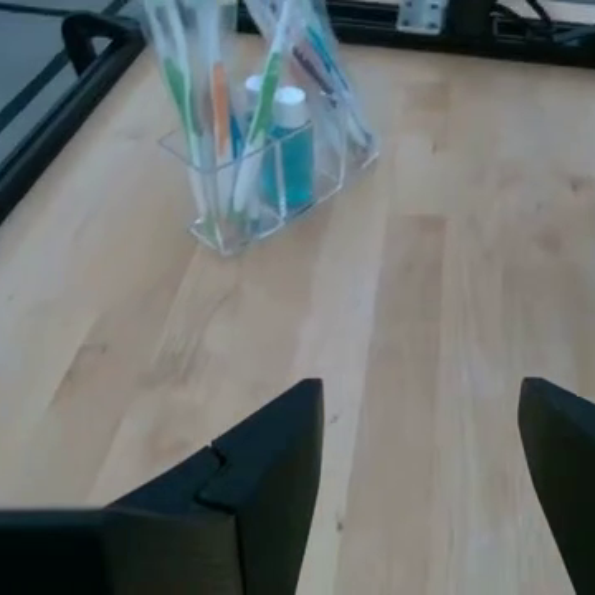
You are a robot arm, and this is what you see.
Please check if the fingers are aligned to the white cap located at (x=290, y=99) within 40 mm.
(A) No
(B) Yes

(A) No

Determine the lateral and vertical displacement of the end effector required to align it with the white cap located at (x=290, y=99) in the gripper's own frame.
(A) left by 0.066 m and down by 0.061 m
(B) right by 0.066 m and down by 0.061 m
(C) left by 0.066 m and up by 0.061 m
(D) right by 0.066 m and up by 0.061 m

(C) left by 0.066 m and up by 0.061 m

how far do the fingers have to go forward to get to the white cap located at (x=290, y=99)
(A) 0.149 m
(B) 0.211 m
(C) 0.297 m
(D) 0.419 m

(C) 0.297 m

